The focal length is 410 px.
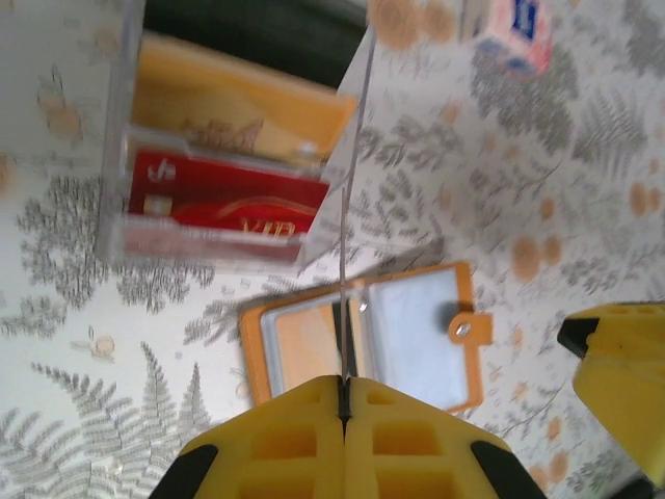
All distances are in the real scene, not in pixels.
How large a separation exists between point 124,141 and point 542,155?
339 millimetres

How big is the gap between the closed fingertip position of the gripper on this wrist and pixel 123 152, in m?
0.13

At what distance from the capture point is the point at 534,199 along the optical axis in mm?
353

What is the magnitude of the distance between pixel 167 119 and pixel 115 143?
1.22 inches

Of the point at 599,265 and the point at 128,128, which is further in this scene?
the point at 599,265

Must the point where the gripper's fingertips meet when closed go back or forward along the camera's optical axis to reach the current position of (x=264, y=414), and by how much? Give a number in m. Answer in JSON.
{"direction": "back", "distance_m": 0.021}

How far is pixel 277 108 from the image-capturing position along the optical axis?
0.569 feet

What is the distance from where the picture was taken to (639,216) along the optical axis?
0.45 meters

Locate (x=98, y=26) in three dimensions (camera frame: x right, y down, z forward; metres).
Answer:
(-0.110, -0.103, 0.184)

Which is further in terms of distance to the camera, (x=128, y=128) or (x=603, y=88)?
(x=603, y=88)

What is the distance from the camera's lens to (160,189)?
0.547 feet

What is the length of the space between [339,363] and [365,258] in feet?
0.22

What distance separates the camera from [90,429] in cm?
18.4

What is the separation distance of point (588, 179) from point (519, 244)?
0.425 ft

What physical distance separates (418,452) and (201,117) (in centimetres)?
14.8

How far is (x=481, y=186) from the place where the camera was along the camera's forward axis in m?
0.32

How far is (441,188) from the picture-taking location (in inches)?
11.64

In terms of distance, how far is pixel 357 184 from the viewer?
25.9 cm

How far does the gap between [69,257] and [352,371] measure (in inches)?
6.33

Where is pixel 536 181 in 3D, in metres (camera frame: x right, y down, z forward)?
(0.177, -0.061, 0.355)

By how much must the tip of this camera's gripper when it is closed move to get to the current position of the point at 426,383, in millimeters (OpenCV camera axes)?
(59, 55, 177)

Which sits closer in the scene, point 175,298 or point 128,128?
point 128,128

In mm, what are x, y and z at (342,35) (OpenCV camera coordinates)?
(3, -92, 174)

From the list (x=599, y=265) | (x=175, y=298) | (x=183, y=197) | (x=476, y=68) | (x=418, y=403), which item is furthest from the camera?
(x=599, y=265)

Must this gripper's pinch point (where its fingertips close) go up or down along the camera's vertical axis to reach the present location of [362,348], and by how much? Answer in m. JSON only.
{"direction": "down", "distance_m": 0.026}

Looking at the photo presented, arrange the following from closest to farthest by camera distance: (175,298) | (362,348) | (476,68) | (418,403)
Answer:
(418,403) < (175,298) < (362,348) < (476,68)

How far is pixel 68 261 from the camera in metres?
0.18
